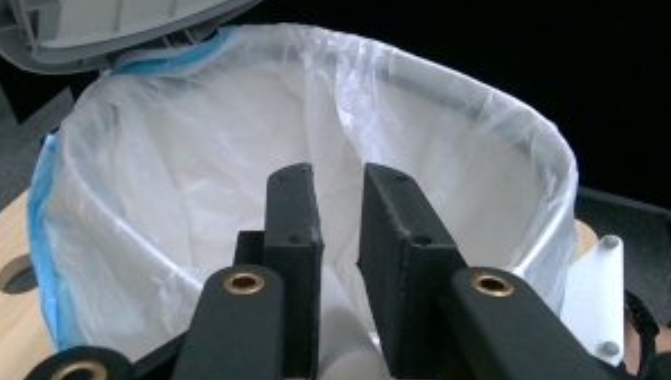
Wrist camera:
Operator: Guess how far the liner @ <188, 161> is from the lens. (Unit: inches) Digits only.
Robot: 10.5
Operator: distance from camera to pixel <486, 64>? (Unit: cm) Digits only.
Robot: 112.1
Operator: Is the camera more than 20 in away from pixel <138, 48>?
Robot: no
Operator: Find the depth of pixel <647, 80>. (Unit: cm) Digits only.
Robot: 107.0
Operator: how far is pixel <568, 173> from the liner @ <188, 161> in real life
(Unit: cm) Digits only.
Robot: 18.5
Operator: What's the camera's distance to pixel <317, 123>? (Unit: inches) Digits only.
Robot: 11.4
